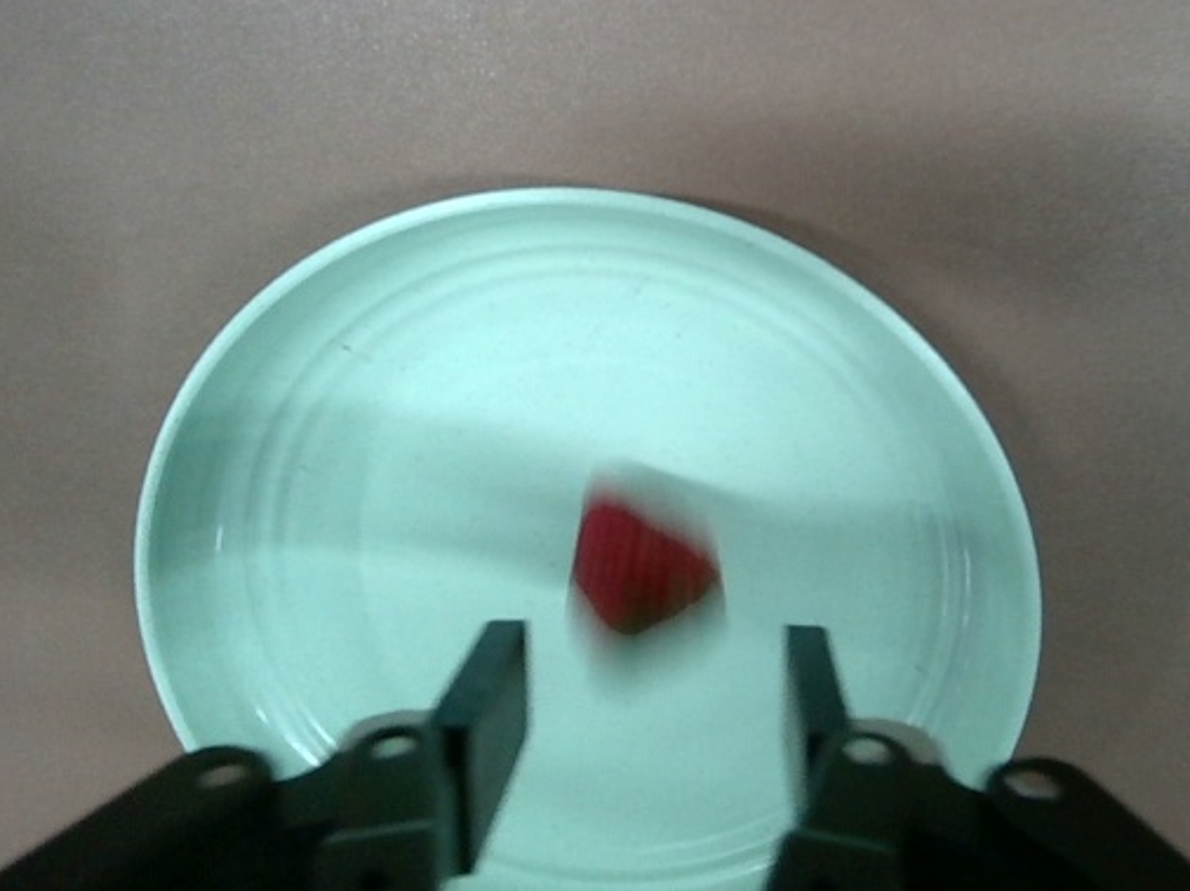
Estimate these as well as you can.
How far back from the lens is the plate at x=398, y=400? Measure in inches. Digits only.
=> 8.2
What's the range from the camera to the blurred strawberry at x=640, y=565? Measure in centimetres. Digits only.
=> 20.1
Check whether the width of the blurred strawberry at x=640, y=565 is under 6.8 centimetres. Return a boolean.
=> true
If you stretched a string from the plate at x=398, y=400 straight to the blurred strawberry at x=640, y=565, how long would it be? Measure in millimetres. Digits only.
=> 67
